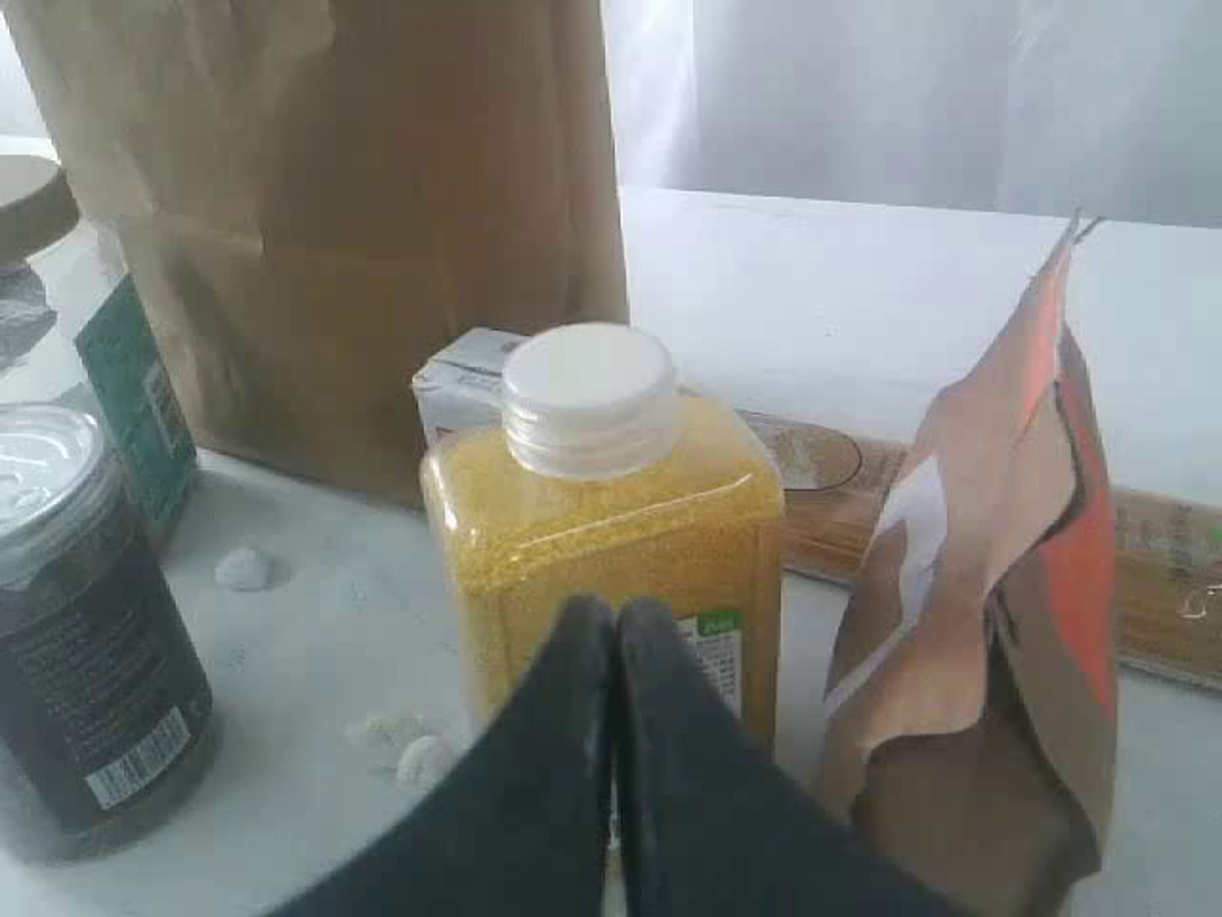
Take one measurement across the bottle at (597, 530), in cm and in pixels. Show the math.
Real size ≈ 8.2 cm
Opposite edges: (434, 525), (777, 537)
Size in the image = √((777 - 434)² + (537 - 525)²) = 343 px
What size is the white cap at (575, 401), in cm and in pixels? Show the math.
Real size ≈ 3.9 cm
Opposite edges: (505, 401), (678, 401)
Size in the image = 678 - 505 = 173 px
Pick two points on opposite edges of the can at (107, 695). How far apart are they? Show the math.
Real size ≈ 12.8 cm
Opposite edges: (107, 444), (107, 847)
Size in the image = 847 - 444 = 403 px
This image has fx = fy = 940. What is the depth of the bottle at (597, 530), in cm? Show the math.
Depth = focal length × real size / size in the image = 940 × 8.2 / 343 = 22.5 cm
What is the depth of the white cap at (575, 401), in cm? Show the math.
Depth = focal length × real size / size in the image = 940 × 3.9 / 173 = 21.2 cm
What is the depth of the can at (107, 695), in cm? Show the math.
Depth = focal length × real size / size in the image = 940 × 12.8 / 403 = 29.9 cm
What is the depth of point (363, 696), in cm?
34.4
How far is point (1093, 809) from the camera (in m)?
0.198
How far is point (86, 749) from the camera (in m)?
0.276
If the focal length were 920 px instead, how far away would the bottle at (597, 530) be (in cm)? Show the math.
Depth = focal length × real size / size in the image = 920 × 8.2 / 343 = 22.0 cm
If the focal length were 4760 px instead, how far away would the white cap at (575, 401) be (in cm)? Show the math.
Depth = focal length × real size / size in the image = 4760 × 3.9 / 173 = 107.3 cm
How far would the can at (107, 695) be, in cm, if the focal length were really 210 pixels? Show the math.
Depth = focal length × real size / size in the image = 210 × 12.8 / 403 = 6.7 cm
